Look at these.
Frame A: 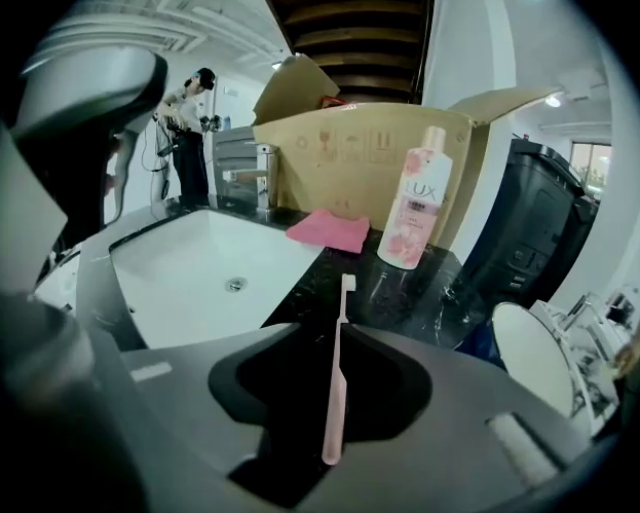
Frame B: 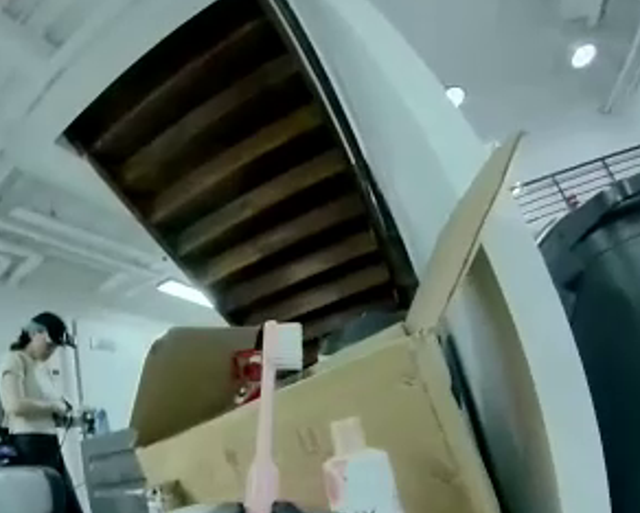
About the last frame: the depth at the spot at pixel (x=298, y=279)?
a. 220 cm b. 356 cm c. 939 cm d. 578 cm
a
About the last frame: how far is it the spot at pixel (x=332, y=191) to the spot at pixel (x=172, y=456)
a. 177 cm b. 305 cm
a
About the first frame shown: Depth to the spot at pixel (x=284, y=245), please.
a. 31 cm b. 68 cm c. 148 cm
a
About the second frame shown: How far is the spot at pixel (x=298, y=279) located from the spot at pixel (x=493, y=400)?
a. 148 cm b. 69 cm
a
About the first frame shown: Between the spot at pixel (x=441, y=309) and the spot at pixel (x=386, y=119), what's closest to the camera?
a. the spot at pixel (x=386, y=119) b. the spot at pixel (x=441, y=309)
b
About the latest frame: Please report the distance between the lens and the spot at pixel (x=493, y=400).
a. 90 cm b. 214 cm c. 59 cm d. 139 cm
a
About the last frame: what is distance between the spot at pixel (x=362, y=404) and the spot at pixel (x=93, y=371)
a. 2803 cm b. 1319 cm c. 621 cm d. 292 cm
d
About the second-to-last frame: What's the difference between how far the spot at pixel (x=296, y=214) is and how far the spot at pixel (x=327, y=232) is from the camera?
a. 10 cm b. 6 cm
a
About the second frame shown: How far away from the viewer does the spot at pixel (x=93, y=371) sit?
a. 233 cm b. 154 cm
a
